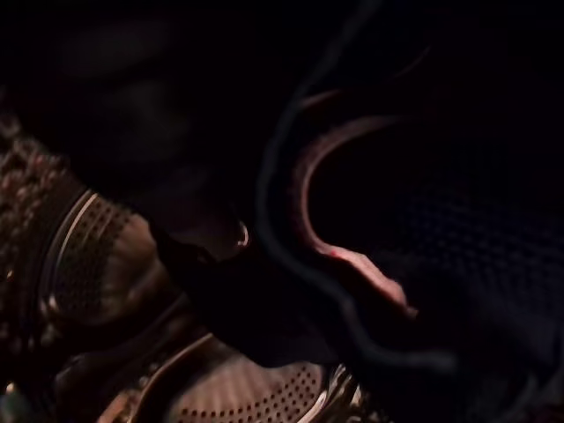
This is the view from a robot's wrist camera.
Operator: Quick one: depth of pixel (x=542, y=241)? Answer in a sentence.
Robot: In camera coordinates, pixel (x=542, y=241) has a depth of 7.5 cm.
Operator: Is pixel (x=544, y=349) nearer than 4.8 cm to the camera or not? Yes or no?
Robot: No.
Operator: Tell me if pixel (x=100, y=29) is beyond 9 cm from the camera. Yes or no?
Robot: No.
